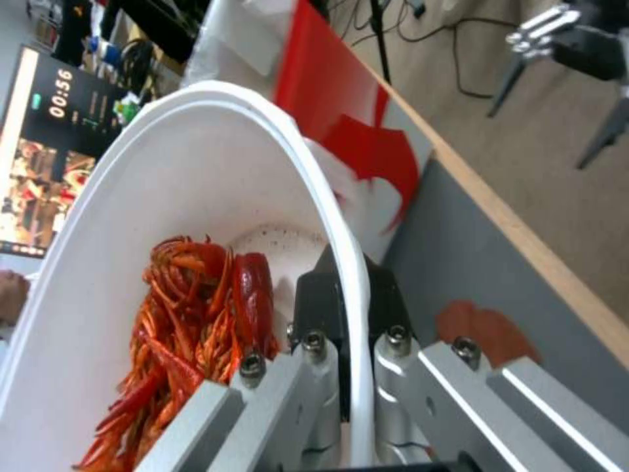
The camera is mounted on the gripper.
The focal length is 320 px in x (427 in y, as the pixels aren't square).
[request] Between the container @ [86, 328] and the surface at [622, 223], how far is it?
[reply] From the surface at [622, 223] to the container @ [86, 328] it is 1.286m.
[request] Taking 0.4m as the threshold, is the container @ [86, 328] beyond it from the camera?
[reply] No
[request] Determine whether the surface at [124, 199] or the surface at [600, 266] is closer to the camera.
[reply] Depth-wise, of the surface at [124, 199] and the surface at [600, 266], the nearer is the surface at [124, 199].
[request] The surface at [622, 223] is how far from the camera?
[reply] The photo places the surface at [622, 223] at a depth of 0.929m.
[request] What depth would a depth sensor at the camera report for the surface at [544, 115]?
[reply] The range from the camera to the surface at [544, 115] is 1.113m.
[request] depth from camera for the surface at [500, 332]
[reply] The surface at [500, 332] is at a depth of 0.394m.
